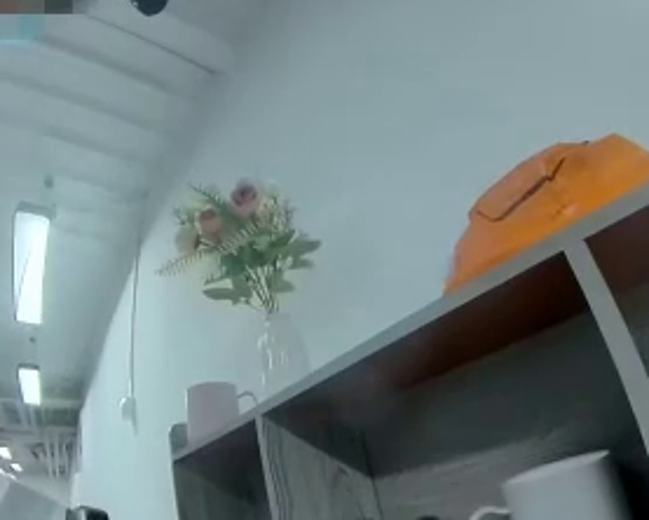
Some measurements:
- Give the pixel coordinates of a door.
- I don't see any door in this image.
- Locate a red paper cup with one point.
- I don't see the red paper cup anywhere in the frame.
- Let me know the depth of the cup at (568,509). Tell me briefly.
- Measured from the camera, the cup at (568,509) is 14.3 cm away.
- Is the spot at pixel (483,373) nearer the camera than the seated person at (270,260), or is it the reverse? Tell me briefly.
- I don't see a seated person.
